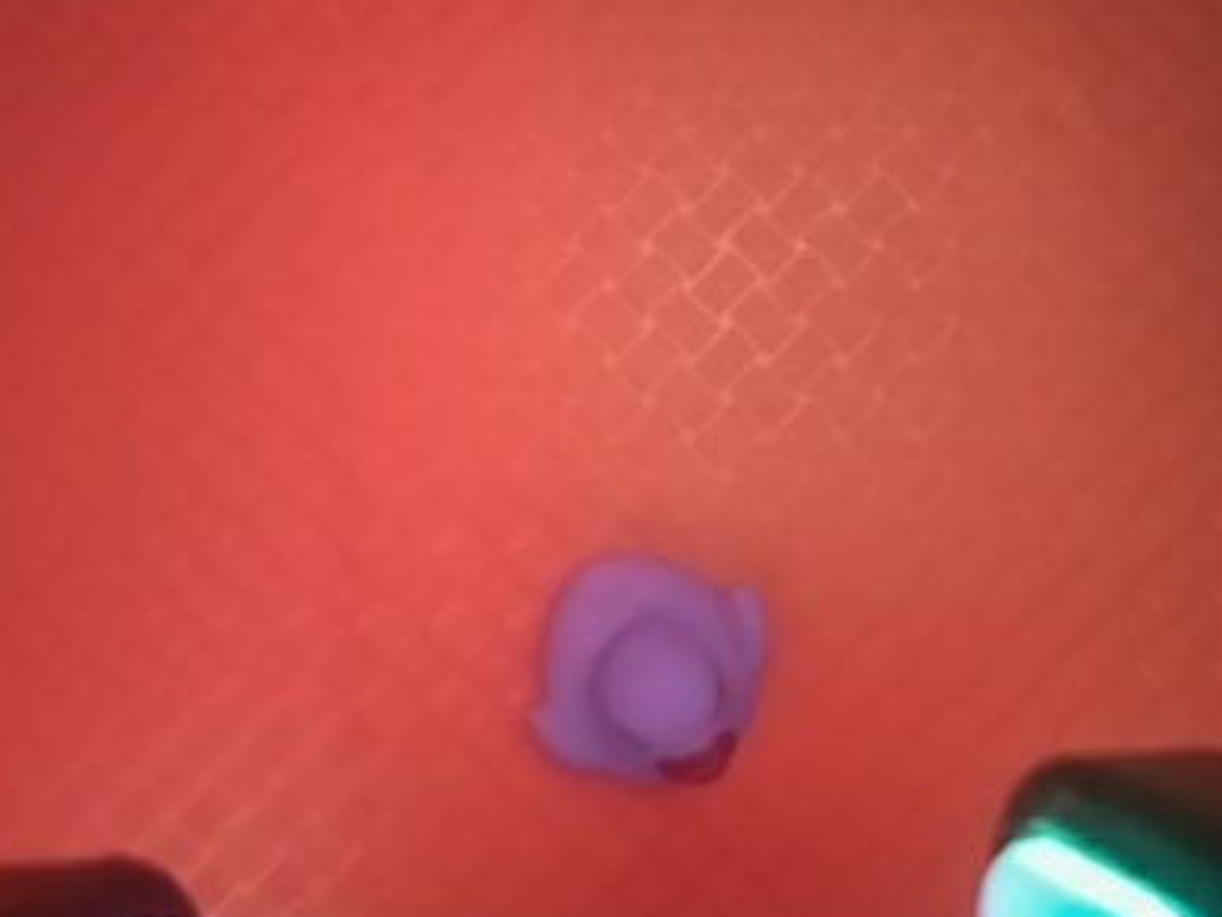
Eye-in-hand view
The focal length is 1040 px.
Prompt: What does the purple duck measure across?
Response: 2.9 cm

